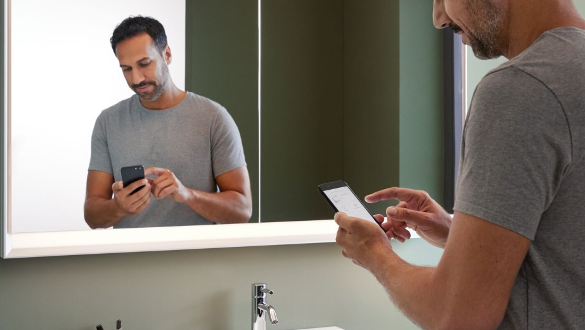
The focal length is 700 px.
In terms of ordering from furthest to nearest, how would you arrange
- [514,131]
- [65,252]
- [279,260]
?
[279,260]
[65,252]
[514,131]

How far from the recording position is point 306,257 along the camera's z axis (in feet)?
5.26

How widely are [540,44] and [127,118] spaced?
87 centimetres

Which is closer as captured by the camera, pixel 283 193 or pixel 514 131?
pixel 514 131

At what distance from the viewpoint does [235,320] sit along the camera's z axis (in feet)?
5.04

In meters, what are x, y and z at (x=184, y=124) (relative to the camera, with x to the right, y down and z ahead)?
(-0.22, -0.08, 1.45)

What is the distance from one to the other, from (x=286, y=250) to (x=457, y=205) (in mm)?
853

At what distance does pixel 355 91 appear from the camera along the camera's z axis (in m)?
1.58

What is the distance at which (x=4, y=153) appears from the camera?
1.29m

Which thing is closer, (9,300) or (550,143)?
(550,143)

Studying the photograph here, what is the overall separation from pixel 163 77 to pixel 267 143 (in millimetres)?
265

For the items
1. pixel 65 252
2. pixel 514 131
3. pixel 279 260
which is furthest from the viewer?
pixel 279 260

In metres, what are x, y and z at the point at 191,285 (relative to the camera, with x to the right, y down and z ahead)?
(-0.21, 0.26, 1.49)

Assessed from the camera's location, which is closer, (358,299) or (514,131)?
(514,131)

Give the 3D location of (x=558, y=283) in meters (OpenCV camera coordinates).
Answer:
(0.30, 0.13, 0.77)

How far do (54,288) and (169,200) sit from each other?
278mm

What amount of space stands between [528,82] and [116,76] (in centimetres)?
89

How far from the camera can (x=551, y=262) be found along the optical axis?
0.77 metres

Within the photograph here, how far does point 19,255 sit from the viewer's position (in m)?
1.30

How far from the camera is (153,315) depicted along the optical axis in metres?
1.46

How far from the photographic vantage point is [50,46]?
1331mm

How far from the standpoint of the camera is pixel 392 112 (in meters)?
1.64

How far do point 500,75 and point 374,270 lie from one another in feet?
0.99
